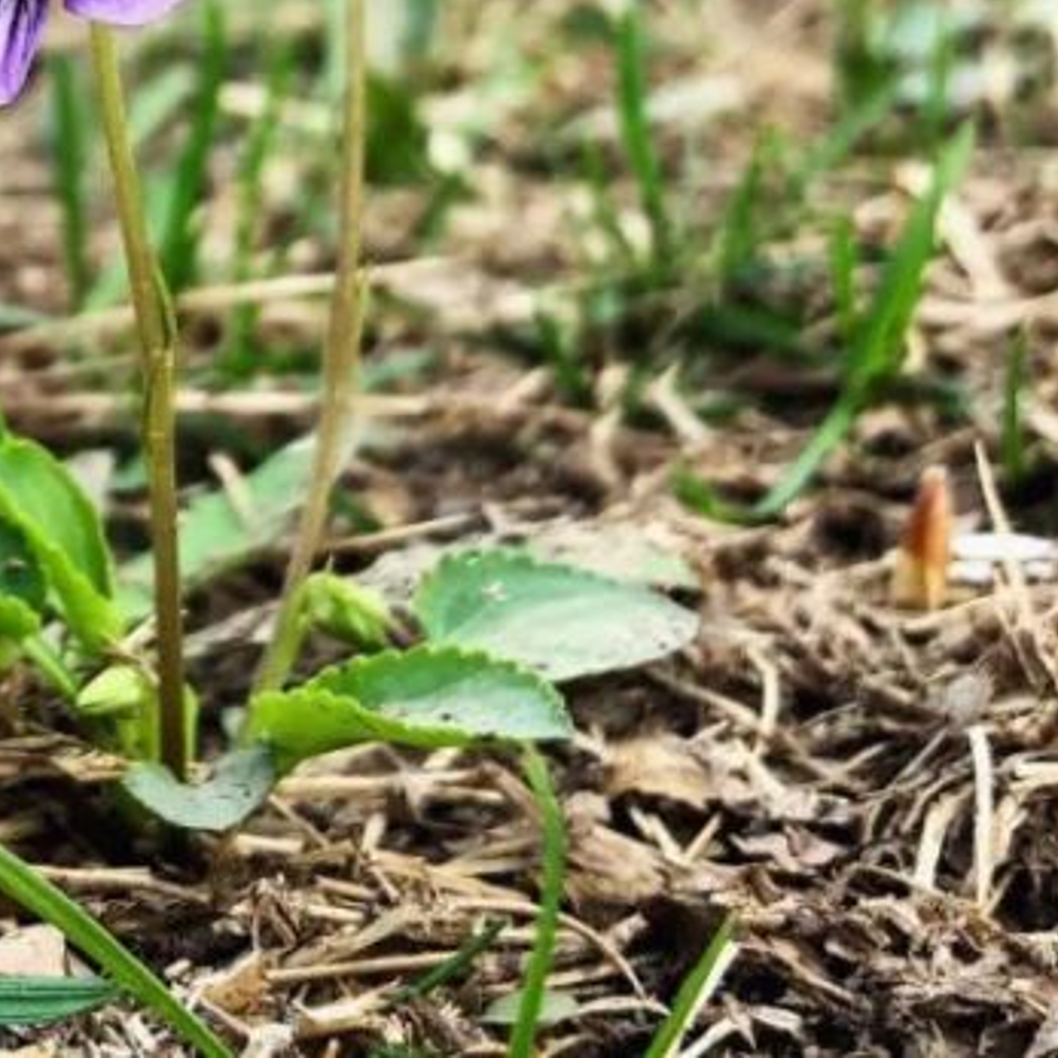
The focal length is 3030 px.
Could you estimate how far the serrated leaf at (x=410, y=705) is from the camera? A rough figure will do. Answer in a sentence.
It's roughly 0.17m from the lens.
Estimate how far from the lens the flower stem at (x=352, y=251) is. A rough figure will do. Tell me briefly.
Maybe 0.17m.
